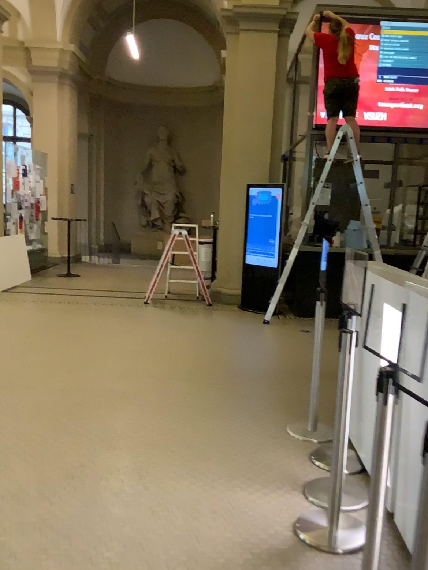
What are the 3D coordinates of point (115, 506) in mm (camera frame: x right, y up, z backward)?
(-481, -1083, -2834)

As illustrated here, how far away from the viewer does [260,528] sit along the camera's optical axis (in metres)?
2.71

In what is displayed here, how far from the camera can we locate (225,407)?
429cm

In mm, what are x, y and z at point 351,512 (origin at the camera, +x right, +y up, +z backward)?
(692, -1143, -2905)

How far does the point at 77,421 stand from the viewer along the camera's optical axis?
3.89 meters

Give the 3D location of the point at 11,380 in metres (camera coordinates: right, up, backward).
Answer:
(-1.62, -0.76, -4.67)

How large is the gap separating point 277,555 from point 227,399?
78.6 inches

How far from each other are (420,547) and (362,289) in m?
1.81

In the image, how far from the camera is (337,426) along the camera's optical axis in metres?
3.53

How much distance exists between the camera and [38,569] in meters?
2.34

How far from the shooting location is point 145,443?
141 inches

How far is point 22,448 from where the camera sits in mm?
3445

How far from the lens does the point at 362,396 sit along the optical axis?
3472 mm

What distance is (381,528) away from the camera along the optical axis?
8.58 ft
